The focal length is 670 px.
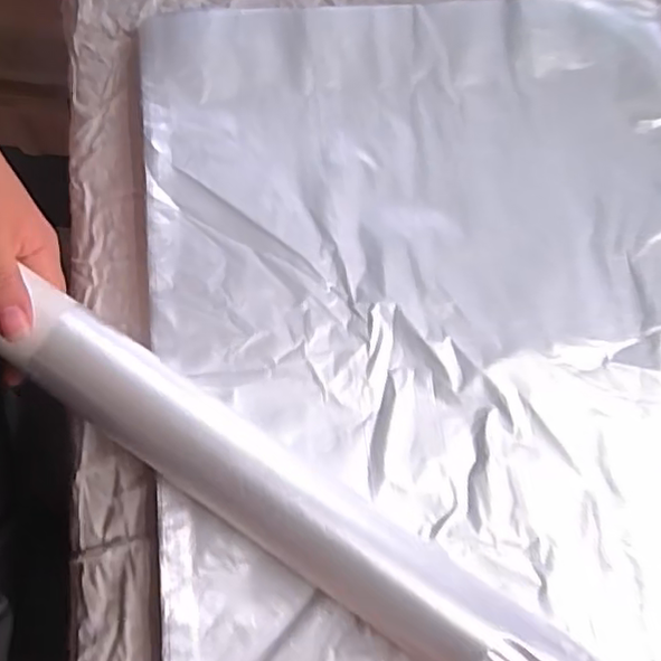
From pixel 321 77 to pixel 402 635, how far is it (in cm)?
26.8

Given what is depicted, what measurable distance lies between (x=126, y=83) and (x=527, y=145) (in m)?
0.23

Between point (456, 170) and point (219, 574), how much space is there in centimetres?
23.7

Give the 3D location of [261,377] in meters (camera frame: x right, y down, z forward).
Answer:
(-0.036, 0.021, 0.341)

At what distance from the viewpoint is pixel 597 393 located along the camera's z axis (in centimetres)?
37.9

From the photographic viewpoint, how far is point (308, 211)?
0.36 metres

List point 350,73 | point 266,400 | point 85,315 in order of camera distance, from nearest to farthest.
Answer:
point 85,315
point 266,400
point 350,73

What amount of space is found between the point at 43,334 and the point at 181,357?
70 millimetres

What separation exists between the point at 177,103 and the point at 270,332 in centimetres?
13.4

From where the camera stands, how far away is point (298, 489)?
31.4cm

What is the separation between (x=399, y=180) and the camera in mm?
378

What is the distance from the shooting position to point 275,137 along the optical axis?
1.191 ft

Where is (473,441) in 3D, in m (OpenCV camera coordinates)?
(0.062, 0.047, 0.364)

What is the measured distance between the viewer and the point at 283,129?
1.194 ft

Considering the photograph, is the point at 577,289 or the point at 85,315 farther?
the point at 577,289

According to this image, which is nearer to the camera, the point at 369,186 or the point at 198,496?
the point at 198,496

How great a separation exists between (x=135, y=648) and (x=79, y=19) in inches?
12.90

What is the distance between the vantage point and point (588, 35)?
0.41 m

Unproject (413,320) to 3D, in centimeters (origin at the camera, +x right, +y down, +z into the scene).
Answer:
(3.8, -0.9, 36.5)

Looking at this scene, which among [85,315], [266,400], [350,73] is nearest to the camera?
[85,315]

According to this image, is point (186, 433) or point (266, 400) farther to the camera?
point (266, 400)

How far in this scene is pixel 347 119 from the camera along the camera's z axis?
1.230 ft

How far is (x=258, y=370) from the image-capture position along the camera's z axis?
34.2 centimetres
